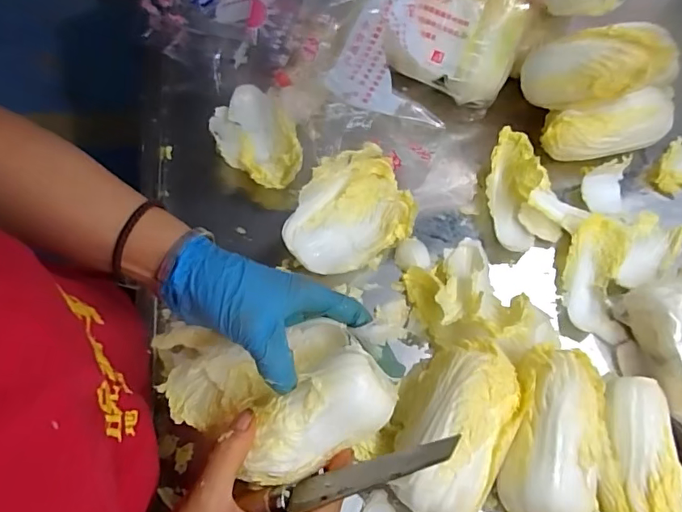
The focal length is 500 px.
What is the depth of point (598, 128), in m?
0.50
